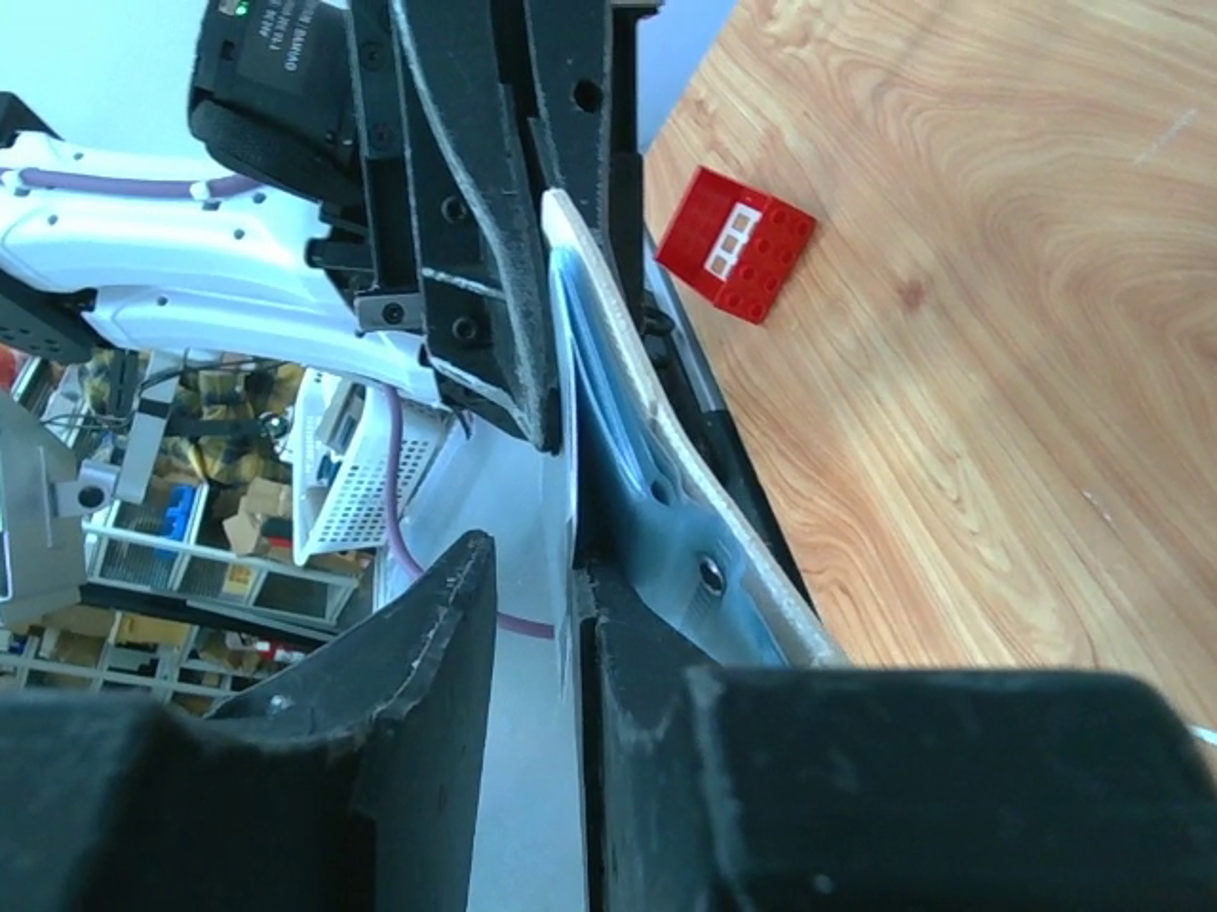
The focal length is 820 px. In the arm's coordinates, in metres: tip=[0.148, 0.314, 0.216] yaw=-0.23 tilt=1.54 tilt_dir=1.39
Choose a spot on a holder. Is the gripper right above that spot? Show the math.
Holder: pixel (660, 498)
Where the gripper would land: (1150, 725)
Offset right in the picture ≈ 0.025 m, after correcting for the viewing angle (in raw pixels, the point is left of the landing spot)
Offset up in the picture ≈ 0.001 m
Picture right, in the arm's axes = (cos(yaw), sin(yaw)) = (cos(-0.23), sin(-0.23)) = (0.974, -0.228)
Picture up, in the arm's axes = (-sin(yaw), cos(yaw)) = (0.228, 0.974)
Move = offset right × picture right + offset up × picture up = 0.025 × (0.974, -0.228) + 0.001 × (0.228, 0.974) = (0.025, -0.005) m
Goal = tip + move = (0.148, 0.314) + (0.025, -0.005) = (0.173, 0.309) m
Length of the move = √(0.025² + (-0.005)²) = 0.025 m
Lined up (within 0.02 m)? 0.025 ≥ 0.02, so no
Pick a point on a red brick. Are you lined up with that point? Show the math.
Red brick: pixel (736, 242)
Where the gripper would land: (1150, 725)
Offset right in the picture ≈ -0.083 m
Offset up in the picture ≈ 0.277 m
Picture right, in the arm's axes = (cos(yaw), sin(yaw)) = (cos(-0.23), sin(-0.23)) = (0.974, -0.228)
Picture up, in the arm's axes = (-sin(yaw), cos(yaw)) = (0.228, 0.974)
Move = offset right × picture right + offset up × picture up = -0.083 × (0.974, -0.228) + 0.277 × (0.228, 0.974) = (-0.018, 0.289) m
Goal = tip + move = (0.148, 0.314) + (-0.018, 0.289) = (0.130, 0.603) m
Length of the move = √((-0.018)² + 0.289²) = 0.290 m
Lined up (within 0.02 m)? 0.290 ≥ 0.02, so no
